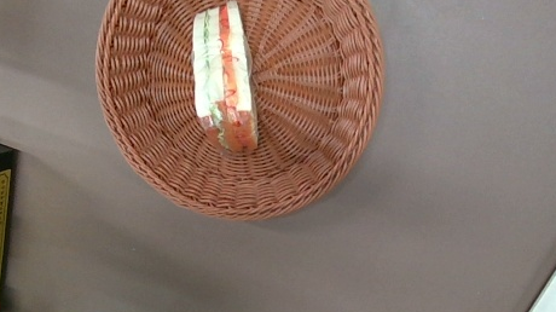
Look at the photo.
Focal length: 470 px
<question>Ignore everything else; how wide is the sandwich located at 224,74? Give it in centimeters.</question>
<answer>5.2</answer>
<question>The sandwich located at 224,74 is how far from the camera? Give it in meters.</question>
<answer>0.421</answer>
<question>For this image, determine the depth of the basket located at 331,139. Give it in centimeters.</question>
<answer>50.6</answer>
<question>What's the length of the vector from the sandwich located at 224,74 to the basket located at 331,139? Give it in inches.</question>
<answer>5.6</answer>
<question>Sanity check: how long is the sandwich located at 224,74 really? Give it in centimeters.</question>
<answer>14.7</answer>
